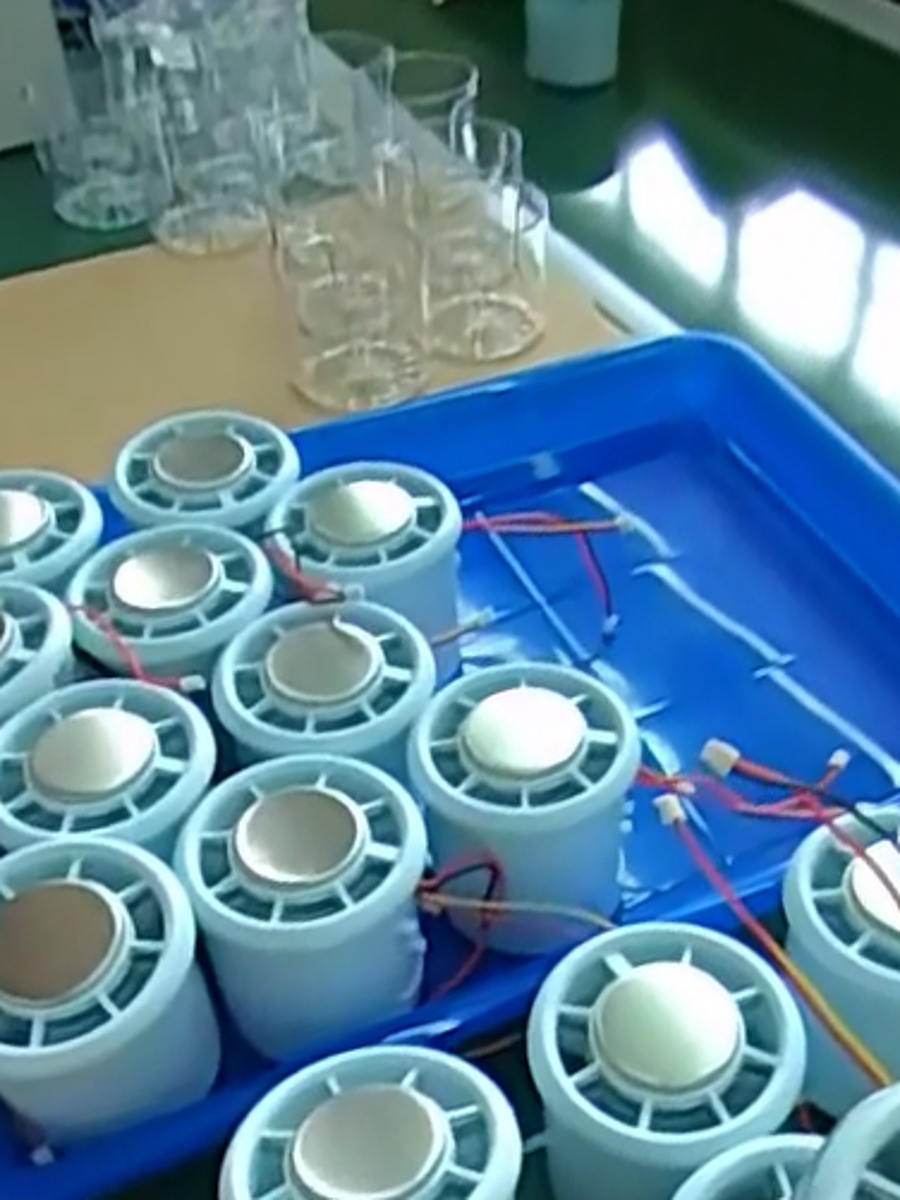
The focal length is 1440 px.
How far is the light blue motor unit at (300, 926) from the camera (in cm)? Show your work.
Opposite edges: (296, 755), (296, 1059)
Physical size ≈ 7.3 cm
Apparent size = 1059 - 755 = 304 px
Depth = focal length × physical size / apparent size = 1440 × 7.3 / 304 = 34.6 cm
